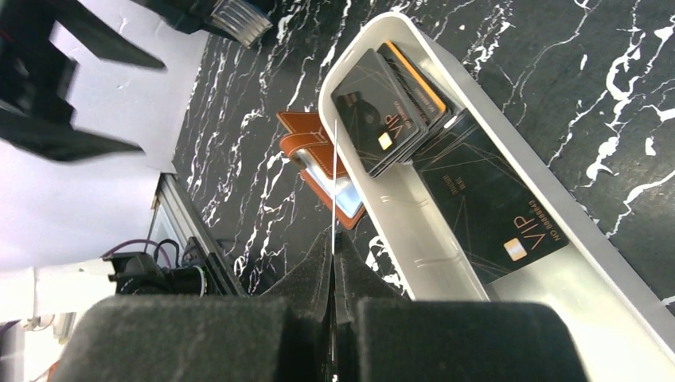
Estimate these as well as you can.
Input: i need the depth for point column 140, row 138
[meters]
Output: approximately 0.710 metres
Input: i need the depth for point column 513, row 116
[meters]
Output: approximately 0.259 metres
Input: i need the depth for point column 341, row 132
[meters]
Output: approximately 0.285 metres
